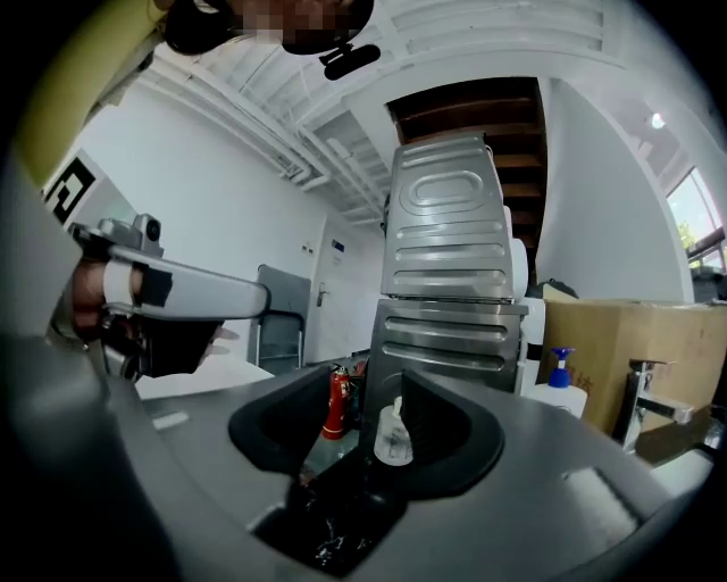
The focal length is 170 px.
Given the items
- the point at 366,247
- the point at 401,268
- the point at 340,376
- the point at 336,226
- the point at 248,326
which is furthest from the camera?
the point at 366,247

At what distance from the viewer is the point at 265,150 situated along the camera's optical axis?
55.92 inches

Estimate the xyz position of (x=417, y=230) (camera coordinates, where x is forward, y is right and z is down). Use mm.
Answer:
(643, 203, -229)

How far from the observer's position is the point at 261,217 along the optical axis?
5.153 feet

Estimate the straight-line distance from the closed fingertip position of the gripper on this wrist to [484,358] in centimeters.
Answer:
52.9

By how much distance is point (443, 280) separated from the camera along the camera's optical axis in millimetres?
559

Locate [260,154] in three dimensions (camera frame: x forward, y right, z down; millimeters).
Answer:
(1435, -1173, -1492)

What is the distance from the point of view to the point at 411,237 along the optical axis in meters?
0.650

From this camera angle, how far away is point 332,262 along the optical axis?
97.84 inches

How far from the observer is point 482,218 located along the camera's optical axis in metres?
0.521

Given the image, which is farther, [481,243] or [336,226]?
[336,226]

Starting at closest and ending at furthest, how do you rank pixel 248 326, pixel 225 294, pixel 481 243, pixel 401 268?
pixel 225 294 < pixel 481 243 < pixel 401 268 < pixel 248 326

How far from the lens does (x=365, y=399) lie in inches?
24.22

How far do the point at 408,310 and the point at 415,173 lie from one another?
24.79 inches

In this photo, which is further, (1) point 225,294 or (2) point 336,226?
(2) point 336,226

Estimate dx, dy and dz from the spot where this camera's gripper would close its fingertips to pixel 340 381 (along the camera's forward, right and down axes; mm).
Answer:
(781, -139, 473)

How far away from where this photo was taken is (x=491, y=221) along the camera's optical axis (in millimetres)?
503

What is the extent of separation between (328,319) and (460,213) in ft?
7.285

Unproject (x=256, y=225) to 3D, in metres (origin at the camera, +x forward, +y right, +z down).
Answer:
(1.529, -1.131, -0.642)

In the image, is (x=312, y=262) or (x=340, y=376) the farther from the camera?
(x=312, y=262)

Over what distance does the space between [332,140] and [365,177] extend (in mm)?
579

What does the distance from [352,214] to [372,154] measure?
3.355 feet

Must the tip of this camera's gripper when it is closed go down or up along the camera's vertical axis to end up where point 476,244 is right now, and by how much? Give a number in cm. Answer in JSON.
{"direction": "up", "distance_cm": 20.1}

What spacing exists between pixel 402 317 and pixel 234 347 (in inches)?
64.62

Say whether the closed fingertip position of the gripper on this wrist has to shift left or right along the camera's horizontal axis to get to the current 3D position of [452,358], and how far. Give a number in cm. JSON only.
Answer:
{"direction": "right", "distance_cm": 28.5}

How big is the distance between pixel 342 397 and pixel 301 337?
108.0 centimetres

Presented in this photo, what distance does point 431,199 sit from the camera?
0.634 meters
